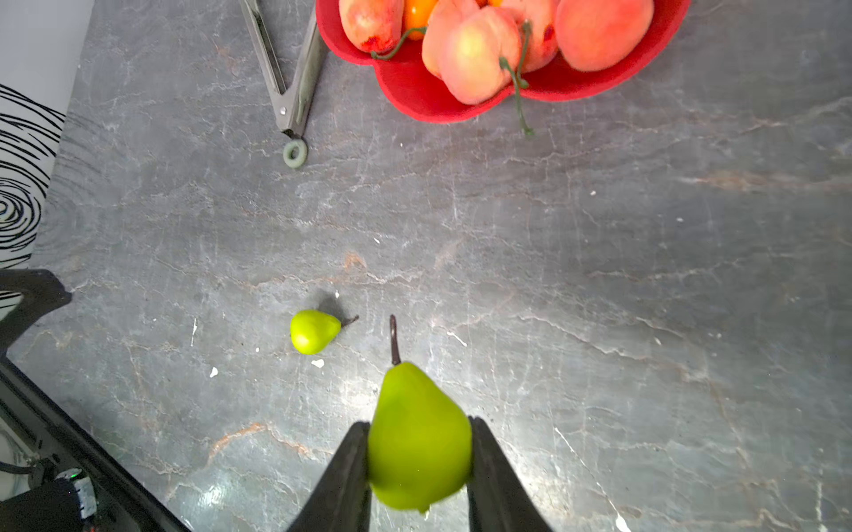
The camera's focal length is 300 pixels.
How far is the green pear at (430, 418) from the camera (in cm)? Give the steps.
Actual size ≈ 2.7 cm
Edges: (376, 408), (470, 426)
Size in the image = sqrt((470 - 376)^2 + (426 - 408)^2) = 96 px
Distance = focal length * actual size / size in the image = 300 * 2.7 / 96 = 8.4 cm
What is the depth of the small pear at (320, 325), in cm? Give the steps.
Actual size ≈ 2.8 cm
Edges: (306, 309), (332, 339)
Size in the image = sqrt((332 - 306)^2 + (339 - 309)^2) = 40 px
Distance = focal length * actual size / size in the image = 300 * 2.8 / 40 = 21.0 cm
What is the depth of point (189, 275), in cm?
30.0
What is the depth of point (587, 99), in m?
0.19
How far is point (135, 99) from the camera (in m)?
0.35
